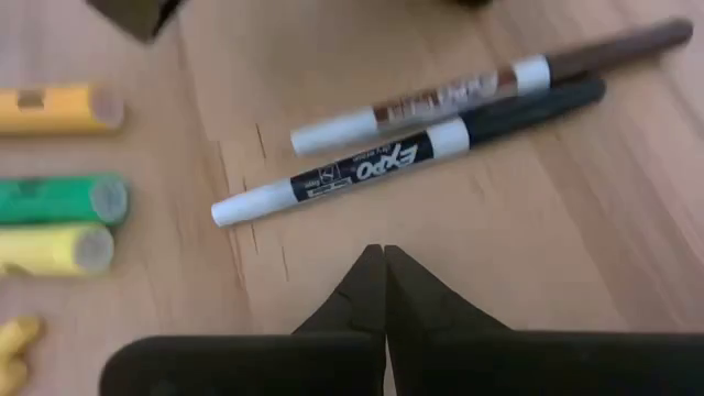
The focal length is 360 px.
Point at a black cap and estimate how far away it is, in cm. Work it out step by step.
Position in the image: (517, 113)
Edges: (467, 129), (605, 83)
Size in pixels = sqrt((605 - 467)**2 + (129 - 83)**2) = 145 px
Real size ~ 4.9 cm
Depth = focal length * real size / size in pixels = 360 * 4.9 / 145 = 12.2 cm
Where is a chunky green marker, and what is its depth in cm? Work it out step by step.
Position in the image: (84, 198)
Edges: (64, 177), (64, 221)
Size in pixels = 221 - 177 = 44 px
Real size ~ 1.5 cm
Depth = focal length * real size / size in pixels = 360 * 1.5 / 44 = 12.3 cm
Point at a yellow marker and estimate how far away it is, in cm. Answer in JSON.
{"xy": [69, 109], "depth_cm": 13.2}
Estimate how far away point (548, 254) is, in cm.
11.2
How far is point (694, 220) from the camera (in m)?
0.109
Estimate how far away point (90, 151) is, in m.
0.144
